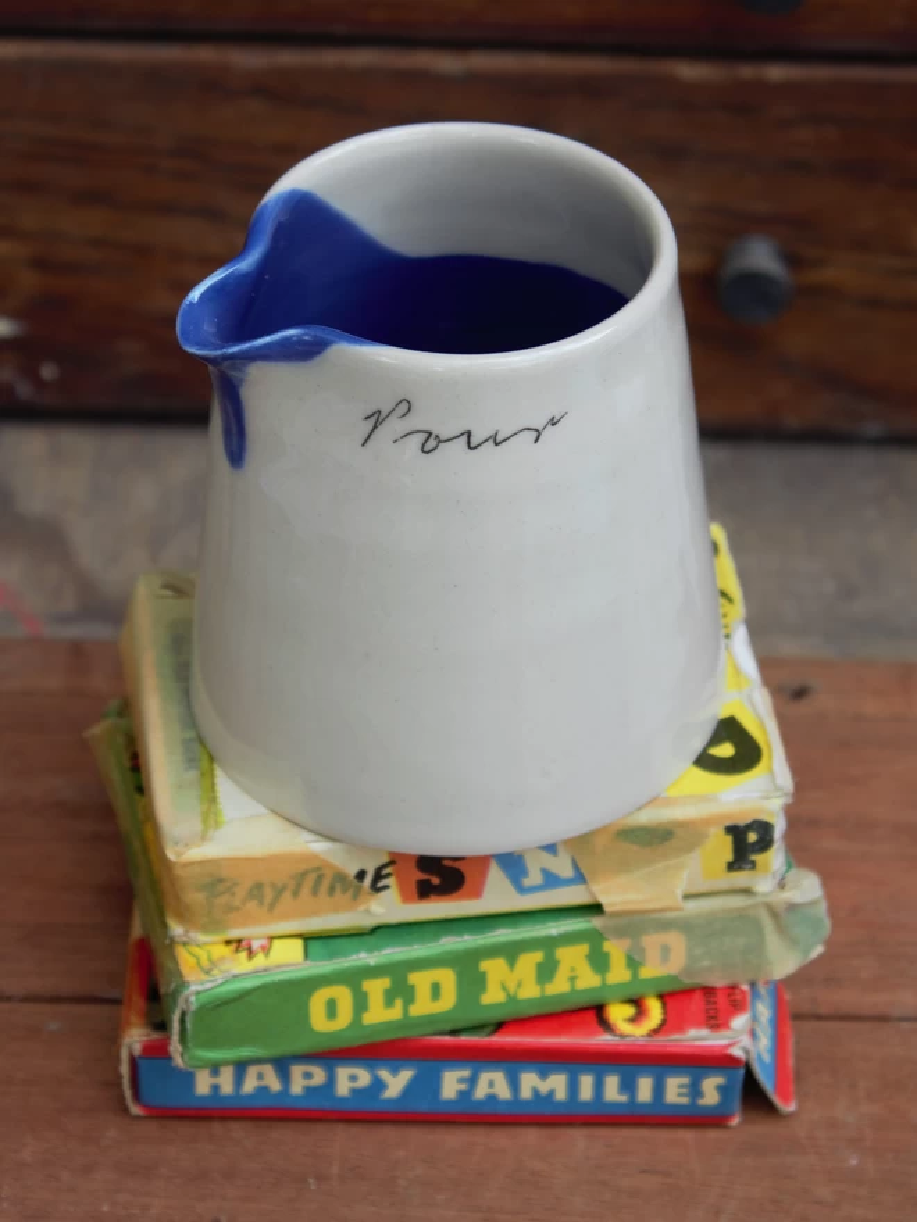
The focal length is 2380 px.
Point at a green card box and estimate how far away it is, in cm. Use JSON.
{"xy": [439, 960], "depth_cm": 34.9}
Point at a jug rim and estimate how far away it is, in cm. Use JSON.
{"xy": [498, 358], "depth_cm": 29.2}
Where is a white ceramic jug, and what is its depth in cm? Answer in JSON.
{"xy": [452, 496], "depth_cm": 29.9}
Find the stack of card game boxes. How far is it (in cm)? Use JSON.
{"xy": [450, 936], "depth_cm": 34.9}
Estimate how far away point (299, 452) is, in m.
0.30
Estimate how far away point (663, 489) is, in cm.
31.3
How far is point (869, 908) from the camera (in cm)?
39.6
